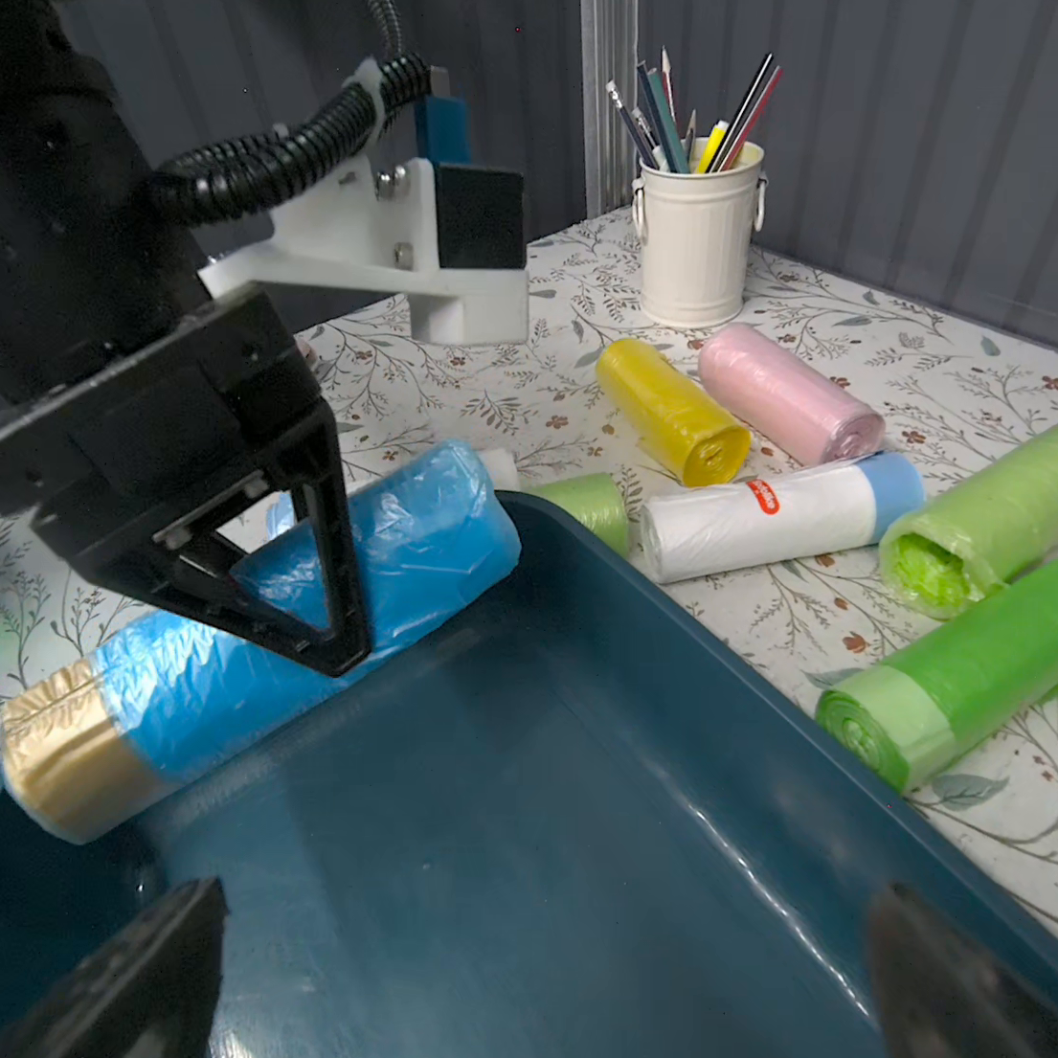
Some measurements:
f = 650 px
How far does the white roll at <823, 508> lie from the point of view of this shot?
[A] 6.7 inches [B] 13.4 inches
[B] 13.4 inches
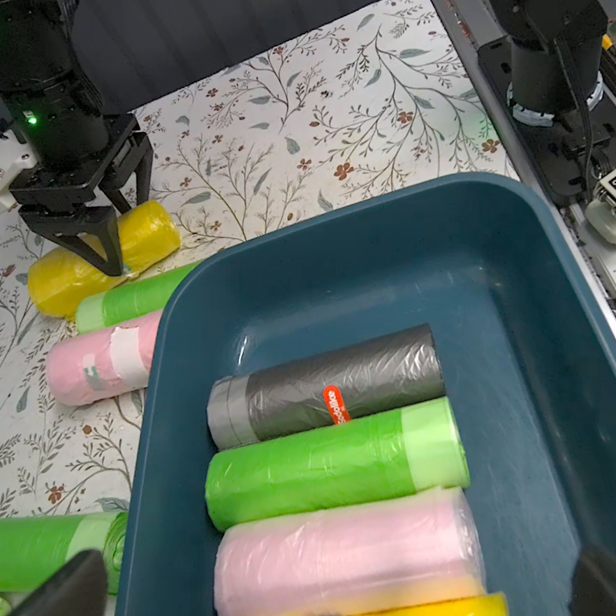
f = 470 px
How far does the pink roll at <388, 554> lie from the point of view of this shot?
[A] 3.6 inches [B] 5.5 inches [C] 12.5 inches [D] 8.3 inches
[D] 8.3 inches
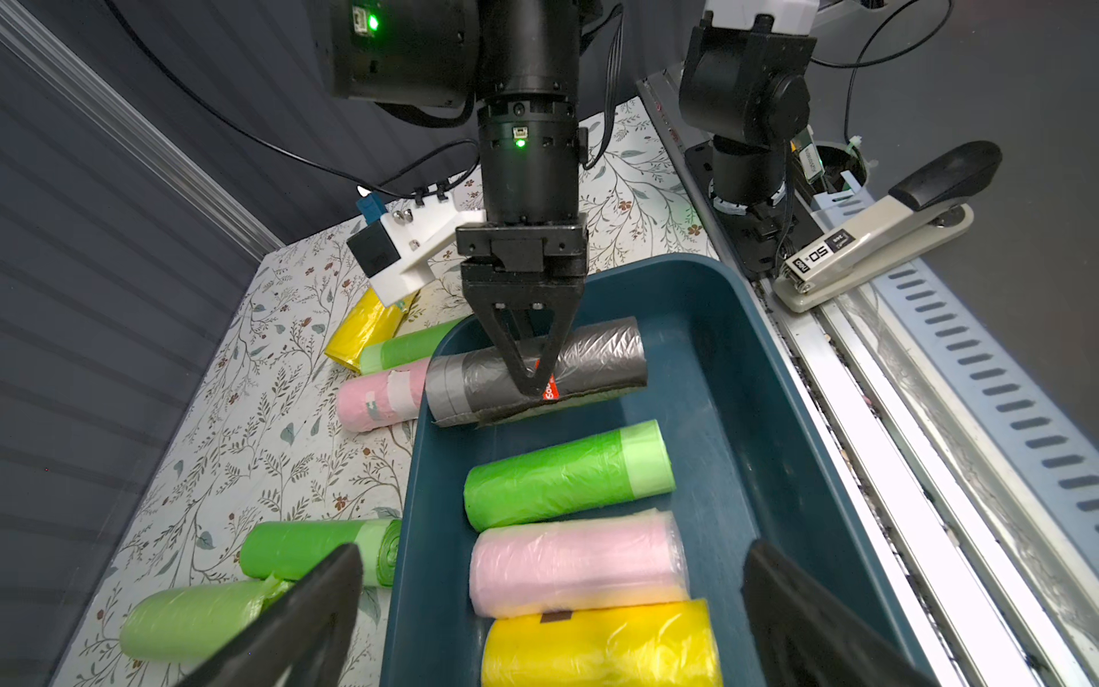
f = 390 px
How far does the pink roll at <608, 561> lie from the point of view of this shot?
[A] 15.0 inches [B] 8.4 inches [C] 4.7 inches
[B] 8.4 inches
